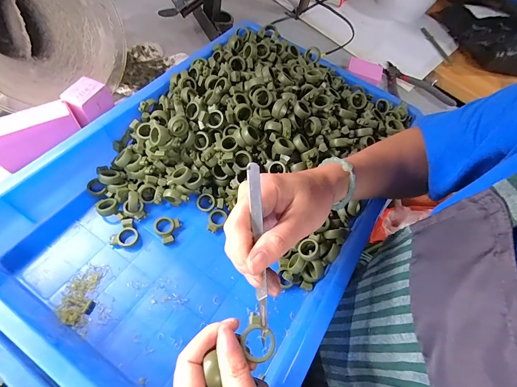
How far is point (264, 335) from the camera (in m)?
0.216
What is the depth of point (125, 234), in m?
0.364
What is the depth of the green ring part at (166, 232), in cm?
37.8
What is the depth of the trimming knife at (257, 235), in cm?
21.1
